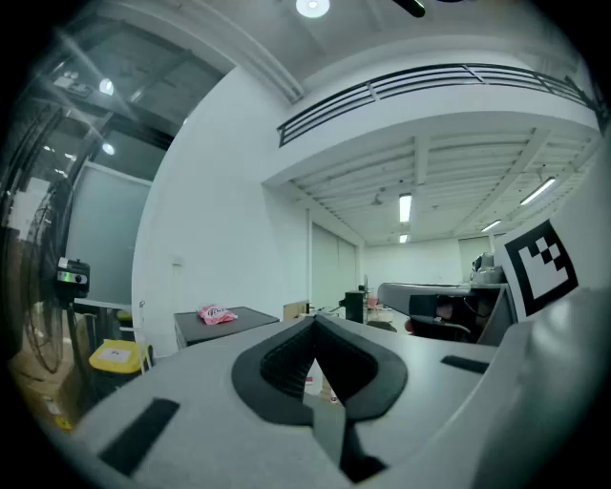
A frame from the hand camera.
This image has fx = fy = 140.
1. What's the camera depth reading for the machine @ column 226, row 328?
0.68 meters.
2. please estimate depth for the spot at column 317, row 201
2.91 meters.
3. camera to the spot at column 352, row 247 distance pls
5.37 meters.
